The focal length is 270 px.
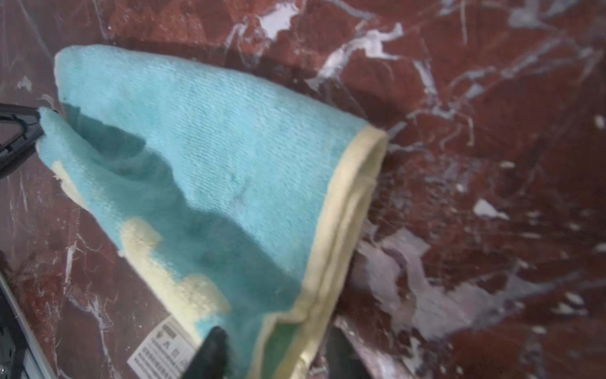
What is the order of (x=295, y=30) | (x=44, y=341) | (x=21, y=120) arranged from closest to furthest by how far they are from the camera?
1. (x=295, y=30)
2. (x=21, y=120)
3. (x=44, y=341)

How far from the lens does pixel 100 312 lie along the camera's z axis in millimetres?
210

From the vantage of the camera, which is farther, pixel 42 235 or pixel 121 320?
pixel 42 235

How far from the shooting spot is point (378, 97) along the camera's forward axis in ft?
0.379

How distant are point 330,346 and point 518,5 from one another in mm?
120

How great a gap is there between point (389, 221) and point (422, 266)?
0.019m

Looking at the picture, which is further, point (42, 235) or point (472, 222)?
point (42, 235)

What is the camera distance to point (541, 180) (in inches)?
3.75

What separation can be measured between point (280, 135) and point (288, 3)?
0.233 feet

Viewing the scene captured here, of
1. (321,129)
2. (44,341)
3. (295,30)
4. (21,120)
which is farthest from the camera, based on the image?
(44,341)

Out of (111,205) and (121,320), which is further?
(121,320)

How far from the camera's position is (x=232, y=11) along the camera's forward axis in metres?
0.147

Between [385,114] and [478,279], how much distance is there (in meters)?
0.065

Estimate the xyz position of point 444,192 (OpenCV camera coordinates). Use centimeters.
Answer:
(5.1, 0.1, 10.6)

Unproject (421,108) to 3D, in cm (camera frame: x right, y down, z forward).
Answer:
(4.4, -2.9, 10.9)

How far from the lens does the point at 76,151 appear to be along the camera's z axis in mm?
161

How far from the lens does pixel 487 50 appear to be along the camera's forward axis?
0.100 meters

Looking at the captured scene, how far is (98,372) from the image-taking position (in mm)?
212

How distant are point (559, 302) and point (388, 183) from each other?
0.060 meters

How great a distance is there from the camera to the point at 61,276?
0.789ft

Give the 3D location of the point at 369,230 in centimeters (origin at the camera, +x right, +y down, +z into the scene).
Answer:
(2.7, 1.6, 11.8)

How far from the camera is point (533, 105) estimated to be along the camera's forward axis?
0.096 m
